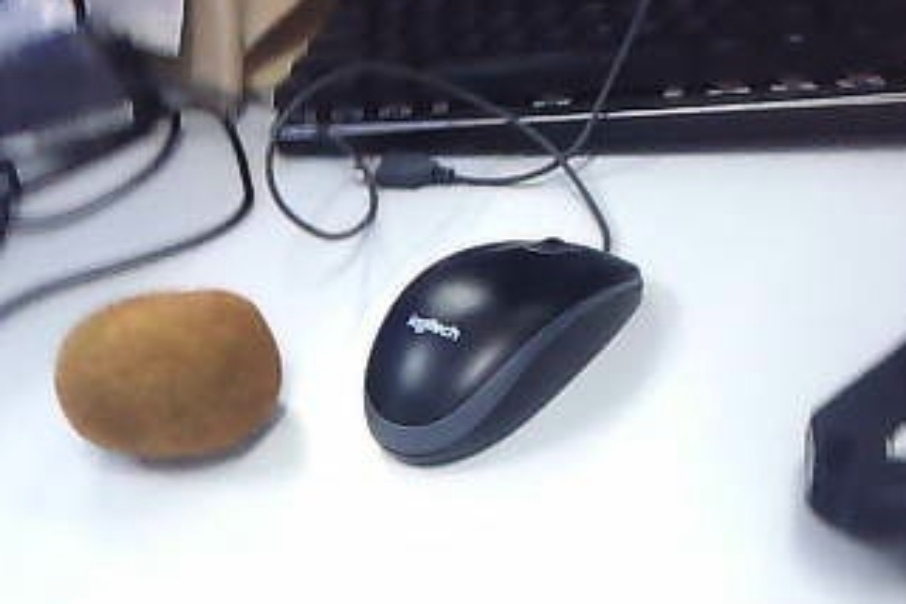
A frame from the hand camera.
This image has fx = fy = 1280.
The distance from the camera to the corded mouse at (492, 331) is 387 mm.
The true width of the corded mouse at (492, 331) is 56 mm.
